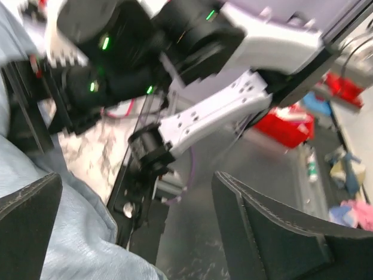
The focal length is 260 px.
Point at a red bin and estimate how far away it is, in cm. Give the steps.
Position in the image: (289, 127)
Edges: (275, 140), (304, 109)
Size in the image = √((304 − 275)² + (140 − 109)²) = 42 px
Real size ≈ 13.1 cm
Distance from the camera = focal length × real size / size in the image = 260 × 13.1 / 42 = 81.1 cm
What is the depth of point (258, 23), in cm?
29.2
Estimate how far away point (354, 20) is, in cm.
48.0
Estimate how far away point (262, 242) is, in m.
0.086
